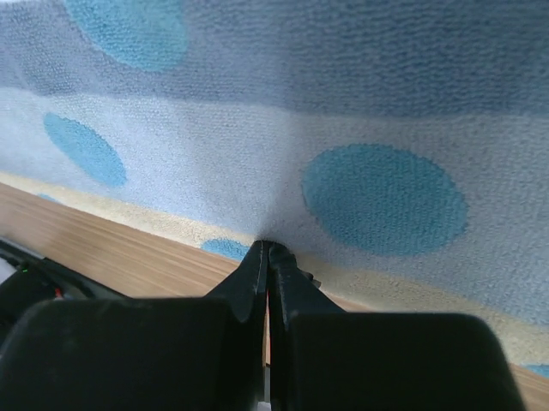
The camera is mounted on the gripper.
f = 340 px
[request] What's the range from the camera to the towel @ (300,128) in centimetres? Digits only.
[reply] 9.4
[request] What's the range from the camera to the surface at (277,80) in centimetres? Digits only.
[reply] 8.7
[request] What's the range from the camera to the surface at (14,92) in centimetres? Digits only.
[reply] 15.3
